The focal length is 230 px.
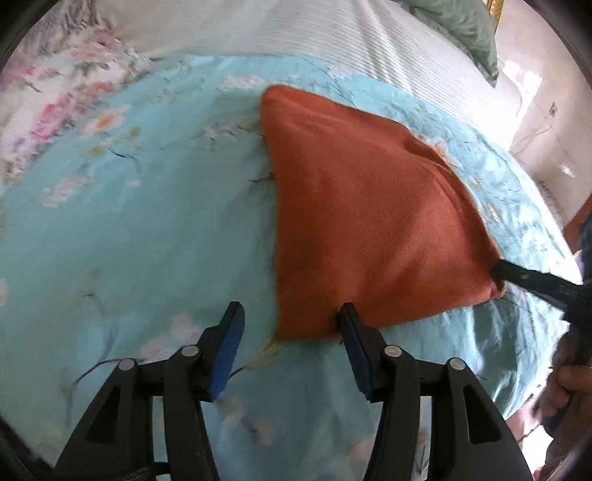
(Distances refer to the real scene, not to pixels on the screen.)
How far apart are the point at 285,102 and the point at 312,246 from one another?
7.84 inches

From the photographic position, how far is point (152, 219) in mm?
162

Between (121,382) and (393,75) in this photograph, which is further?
(393,75)

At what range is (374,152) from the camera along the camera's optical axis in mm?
220

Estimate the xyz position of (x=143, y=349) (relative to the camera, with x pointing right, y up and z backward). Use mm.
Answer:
(-92, -62, -109)

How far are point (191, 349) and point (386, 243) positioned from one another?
13.6 centimetres

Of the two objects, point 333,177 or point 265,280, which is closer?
point 265,280

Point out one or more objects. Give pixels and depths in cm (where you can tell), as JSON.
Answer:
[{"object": "green pillow", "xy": [466, 29]}, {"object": "folded rust-orange knit garment", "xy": [363, 207], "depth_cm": 16.5}, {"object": "turquoise floral bedspread", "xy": [147, 229], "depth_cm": 15.6}, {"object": "white ribbed cover", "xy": [296, 33]}]

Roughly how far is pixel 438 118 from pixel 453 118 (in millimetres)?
126

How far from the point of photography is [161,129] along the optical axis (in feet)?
0.76

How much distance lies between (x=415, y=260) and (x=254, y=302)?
11.8cm

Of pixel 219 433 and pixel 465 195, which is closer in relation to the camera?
pixel 219 433

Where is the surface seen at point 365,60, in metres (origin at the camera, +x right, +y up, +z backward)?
(0.181, 0.464, -0.401)

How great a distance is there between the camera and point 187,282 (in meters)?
0.14

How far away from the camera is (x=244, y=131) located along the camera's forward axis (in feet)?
0.82

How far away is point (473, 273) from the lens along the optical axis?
0.17 m

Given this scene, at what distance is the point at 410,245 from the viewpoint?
156 mm

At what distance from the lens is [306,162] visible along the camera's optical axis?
179 mm
